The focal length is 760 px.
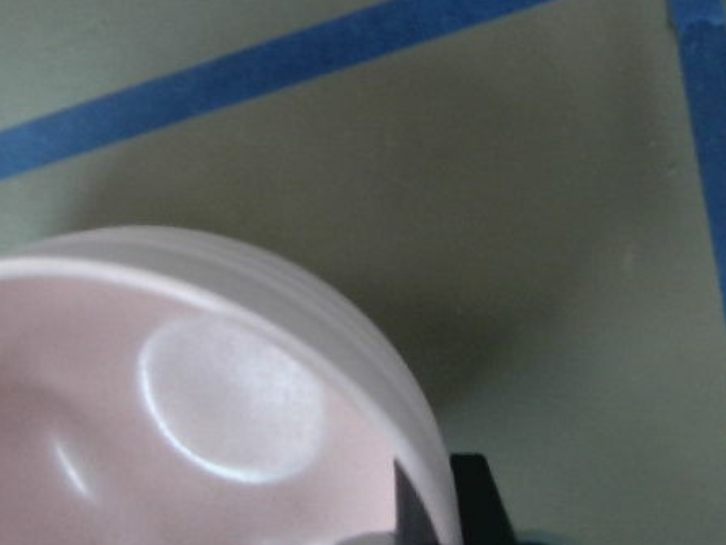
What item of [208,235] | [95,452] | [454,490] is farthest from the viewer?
[95,452]

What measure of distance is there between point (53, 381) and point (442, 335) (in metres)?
0.09

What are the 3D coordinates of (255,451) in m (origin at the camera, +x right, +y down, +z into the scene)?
(-0.026, 0.043, 0.187)

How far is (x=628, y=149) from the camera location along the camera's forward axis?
0.16 meters

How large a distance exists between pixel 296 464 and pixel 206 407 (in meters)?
0.03

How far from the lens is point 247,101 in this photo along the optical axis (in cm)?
15.7

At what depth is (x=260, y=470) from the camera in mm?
189

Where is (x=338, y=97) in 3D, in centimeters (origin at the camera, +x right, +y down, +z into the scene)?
(-0.5, -3.6, 15.5)

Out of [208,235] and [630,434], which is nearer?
[208,235]

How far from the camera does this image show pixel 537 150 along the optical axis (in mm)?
157

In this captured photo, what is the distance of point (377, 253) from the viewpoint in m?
0.17

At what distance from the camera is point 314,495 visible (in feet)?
0.61

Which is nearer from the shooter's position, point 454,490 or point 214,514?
point 454,490

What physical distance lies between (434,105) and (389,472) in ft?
0.27

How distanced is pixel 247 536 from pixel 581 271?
104 millimetres

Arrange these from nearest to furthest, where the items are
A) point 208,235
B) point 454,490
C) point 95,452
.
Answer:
point 454,490, point 208,235, point 95,452

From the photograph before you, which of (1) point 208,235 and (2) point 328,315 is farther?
(1) point 208,235

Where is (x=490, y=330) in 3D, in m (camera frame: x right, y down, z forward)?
(0.030, 0.013, 0.177)

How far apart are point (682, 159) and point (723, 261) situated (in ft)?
0.09

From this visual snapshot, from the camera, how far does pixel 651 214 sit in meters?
0.16

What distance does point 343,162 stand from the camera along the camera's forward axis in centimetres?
16.1

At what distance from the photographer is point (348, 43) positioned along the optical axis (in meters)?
0.15
